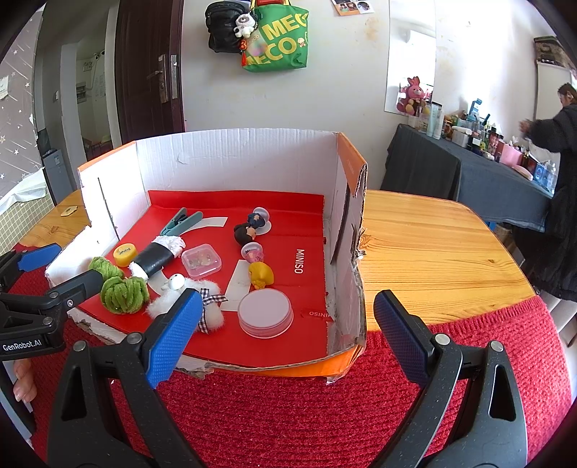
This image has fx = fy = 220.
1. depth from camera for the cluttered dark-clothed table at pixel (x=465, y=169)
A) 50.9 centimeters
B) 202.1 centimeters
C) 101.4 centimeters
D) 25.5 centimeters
A
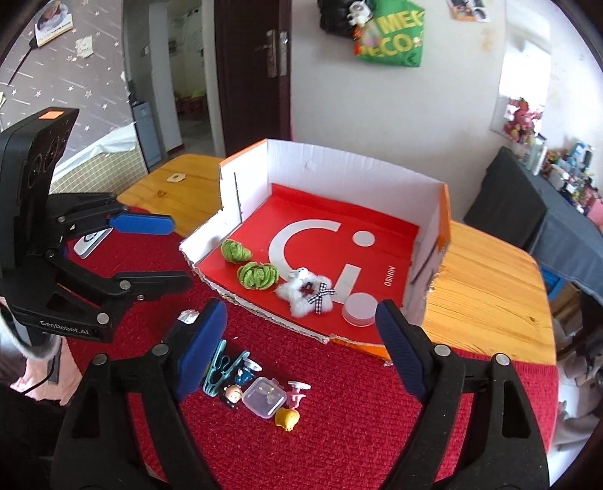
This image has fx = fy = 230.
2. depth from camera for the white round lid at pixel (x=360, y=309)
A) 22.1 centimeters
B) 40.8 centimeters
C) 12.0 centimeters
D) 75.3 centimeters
A
